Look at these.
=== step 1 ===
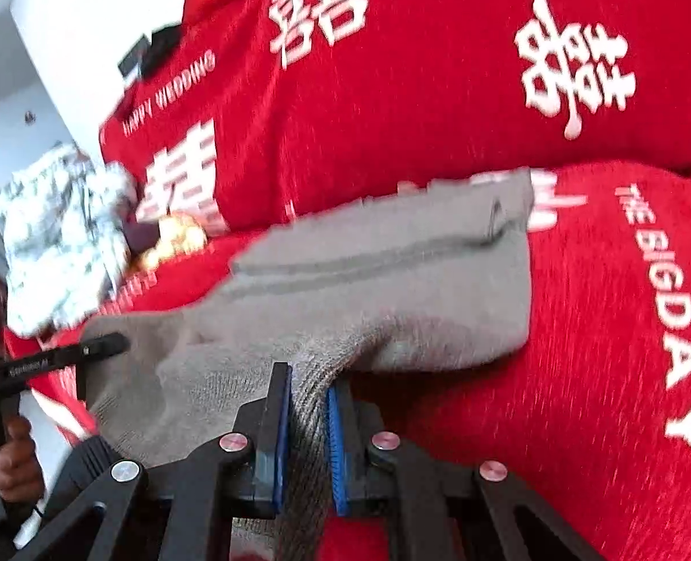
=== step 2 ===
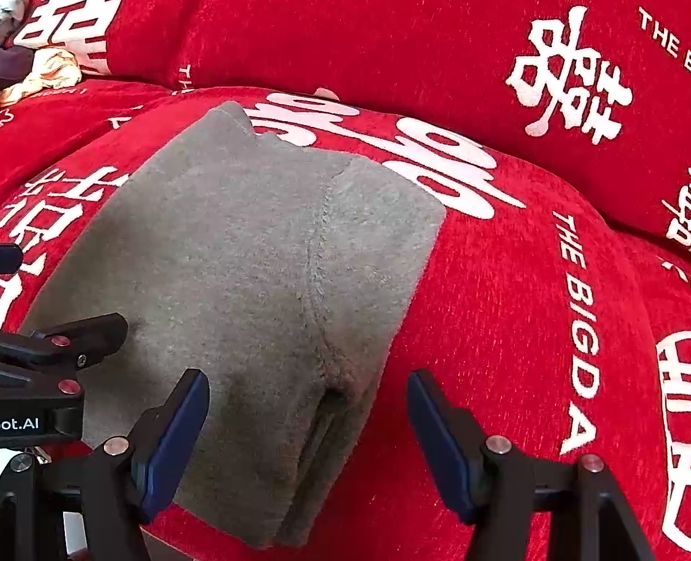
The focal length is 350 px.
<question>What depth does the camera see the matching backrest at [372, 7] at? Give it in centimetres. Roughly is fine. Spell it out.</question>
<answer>thirty-six centimetres</answer>
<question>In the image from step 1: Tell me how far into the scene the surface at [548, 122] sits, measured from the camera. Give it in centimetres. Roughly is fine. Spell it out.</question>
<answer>forty-one centimetres</answer>
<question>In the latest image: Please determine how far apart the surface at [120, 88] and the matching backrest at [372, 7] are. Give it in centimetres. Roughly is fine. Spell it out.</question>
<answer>forty-seven centimetres</answer>
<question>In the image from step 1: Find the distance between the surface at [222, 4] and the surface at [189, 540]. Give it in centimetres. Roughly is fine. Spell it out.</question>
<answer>eighty-nine centimetres</answer>
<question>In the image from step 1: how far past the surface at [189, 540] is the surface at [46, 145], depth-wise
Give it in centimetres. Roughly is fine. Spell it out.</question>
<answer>two hundred centimetres</answer>
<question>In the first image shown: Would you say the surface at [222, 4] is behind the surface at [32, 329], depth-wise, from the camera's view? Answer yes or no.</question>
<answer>no</answer>
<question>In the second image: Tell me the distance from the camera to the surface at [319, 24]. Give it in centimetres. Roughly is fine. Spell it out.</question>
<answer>thirty-eight centimetres</answer>
